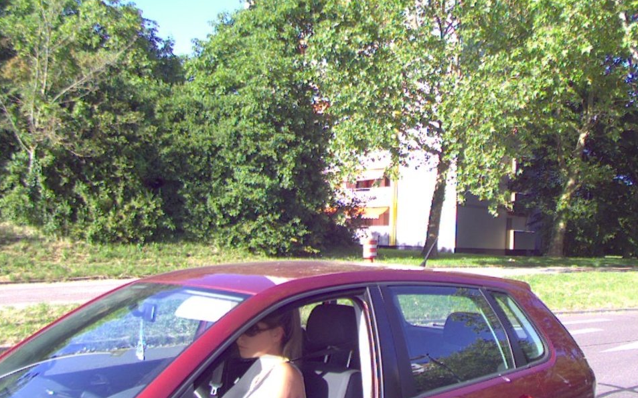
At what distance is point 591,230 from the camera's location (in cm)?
3890

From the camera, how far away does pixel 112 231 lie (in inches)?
781

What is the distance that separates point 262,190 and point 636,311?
1158cm

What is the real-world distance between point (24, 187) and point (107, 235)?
261 cm

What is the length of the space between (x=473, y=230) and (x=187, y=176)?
93.9 feet

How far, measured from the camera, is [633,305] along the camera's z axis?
17430 mm

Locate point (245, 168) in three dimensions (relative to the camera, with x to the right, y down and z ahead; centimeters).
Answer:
(-244, -93, 2205)

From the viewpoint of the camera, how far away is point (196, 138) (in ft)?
73.5

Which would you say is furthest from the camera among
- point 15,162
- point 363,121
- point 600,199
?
point 600,199

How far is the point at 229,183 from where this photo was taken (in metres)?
22.4

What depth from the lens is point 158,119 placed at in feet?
74.0

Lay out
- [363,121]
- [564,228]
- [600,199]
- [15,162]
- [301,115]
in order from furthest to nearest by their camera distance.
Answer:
[600,199] > [564,228] > [301,115] > [363,121] > [15,162]

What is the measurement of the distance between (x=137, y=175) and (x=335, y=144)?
6382 mm

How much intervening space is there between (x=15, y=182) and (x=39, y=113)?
2.07 meters

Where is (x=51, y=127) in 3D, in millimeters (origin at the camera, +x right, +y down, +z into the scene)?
(-7292, -1863, 18206)

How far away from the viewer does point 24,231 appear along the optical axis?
1869 centimetres

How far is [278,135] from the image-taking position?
2270 centimetres

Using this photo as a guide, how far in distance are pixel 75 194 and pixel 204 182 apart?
4206 millimetres

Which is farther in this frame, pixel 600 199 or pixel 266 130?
pixel 600 199

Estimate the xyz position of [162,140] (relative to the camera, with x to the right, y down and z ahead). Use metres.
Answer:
(-5.21, -1.85, 22.17)

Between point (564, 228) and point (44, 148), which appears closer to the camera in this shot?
point (44, 148)

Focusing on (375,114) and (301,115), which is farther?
(301,115)

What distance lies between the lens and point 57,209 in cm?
1927
